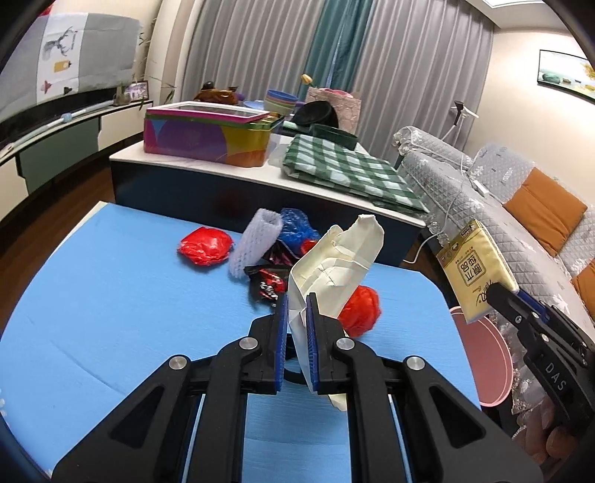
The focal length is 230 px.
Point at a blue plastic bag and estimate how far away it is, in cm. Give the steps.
Position in the image: (295, 226)
Opposite edges: (282, 240), (307, 217)
Span in pixels = √((307 − 282)² + (240 − 217)²) = 34 px
Real span ≈ 4.8 cm
Distance from the camera = focal length × real span / span in pixels = 230 × 4.8 / 34 = 32.5 cm
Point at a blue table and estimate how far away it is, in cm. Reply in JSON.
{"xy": [111, 289], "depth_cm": 22.0}
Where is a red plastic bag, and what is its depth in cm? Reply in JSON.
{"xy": [360, 306], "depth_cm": 22.3}
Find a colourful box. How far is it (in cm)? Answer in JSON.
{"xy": [208, 137], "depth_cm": 31.8}
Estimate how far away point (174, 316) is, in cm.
22.9
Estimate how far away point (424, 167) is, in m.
1.193
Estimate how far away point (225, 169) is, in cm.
33.0
